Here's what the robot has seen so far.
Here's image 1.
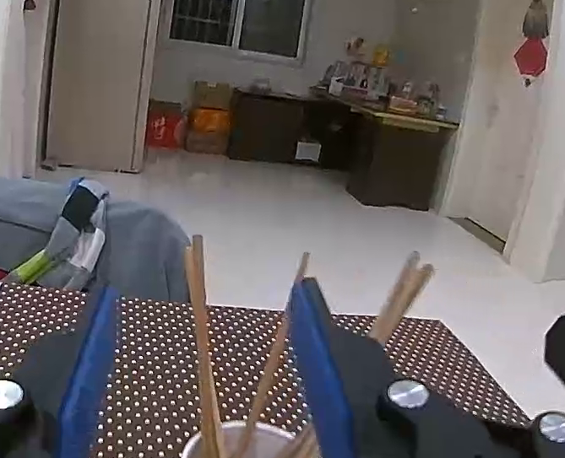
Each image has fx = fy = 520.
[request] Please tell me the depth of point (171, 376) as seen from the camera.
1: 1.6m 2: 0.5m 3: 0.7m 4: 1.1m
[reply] 2
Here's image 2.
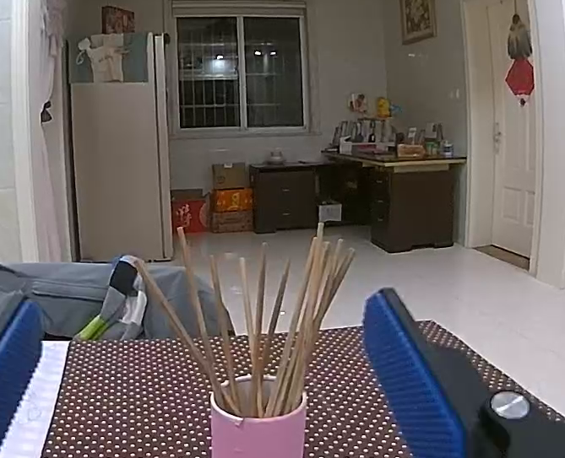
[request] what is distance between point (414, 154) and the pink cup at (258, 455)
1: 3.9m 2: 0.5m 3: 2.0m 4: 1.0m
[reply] 1
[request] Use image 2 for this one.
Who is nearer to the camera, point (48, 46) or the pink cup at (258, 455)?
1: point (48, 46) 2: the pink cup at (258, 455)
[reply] 2
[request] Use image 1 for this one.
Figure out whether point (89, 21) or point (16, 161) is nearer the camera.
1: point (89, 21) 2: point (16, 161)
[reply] 2
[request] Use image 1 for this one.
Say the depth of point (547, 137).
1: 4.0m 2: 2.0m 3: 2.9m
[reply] 3
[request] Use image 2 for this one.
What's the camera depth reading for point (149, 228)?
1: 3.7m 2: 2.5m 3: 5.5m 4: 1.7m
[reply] 1
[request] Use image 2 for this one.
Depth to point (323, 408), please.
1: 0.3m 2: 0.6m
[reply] 2
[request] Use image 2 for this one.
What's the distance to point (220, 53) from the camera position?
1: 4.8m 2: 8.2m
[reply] 1
